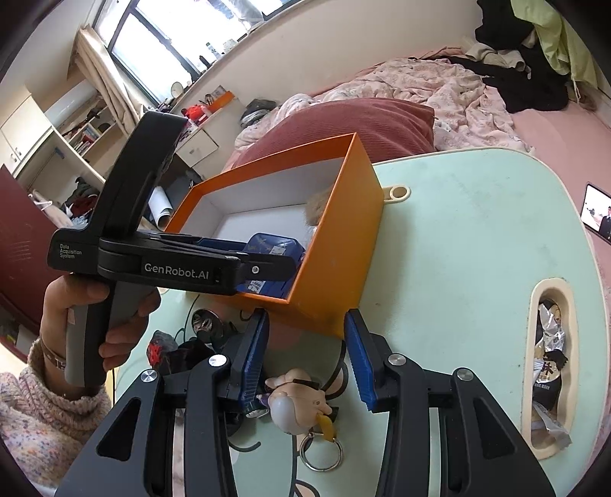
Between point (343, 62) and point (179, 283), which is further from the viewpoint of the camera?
point (343, 62)

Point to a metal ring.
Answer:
(320,455)

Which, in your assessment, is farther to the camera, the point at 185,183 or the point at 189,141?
the point at 185,183

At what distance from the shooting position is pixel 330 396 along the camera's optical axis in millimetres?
129

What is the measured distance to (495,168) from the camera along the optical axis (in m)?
0.145

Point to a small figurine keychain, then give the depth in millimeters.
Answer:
[298,405], 107 millimeters

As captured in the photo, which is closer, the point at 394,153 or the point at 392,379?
the point at 392,379

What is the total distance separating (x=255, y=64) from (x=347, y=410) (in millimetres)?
1596

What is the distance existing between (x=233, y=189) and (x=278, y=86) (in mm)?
1320

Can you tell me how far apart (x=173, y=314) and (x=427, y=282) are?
31.7cm

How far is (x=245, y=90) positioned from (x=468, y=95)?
1.329 meters

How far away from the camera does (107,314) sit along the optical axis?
105mm

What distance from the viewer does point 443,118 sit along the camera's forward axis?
42.0cm

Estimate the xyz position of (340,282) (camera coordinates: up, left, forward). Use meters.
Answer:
(-0.015, -0.021, 0.136)

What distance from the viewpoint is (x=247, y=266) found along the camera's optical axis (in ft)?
0.449

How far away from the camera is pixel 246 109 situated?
1.282 m

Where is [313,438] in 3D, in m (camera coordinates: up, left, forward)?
(-0.114, -0.006, 0.116)

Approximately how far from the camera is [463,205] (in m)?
0.150

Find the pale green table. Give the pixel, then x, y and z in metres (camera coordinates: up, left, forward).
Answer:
[477,249], at (0.005, -0.117, 0.127)

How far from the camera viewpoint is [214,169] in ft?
4.683
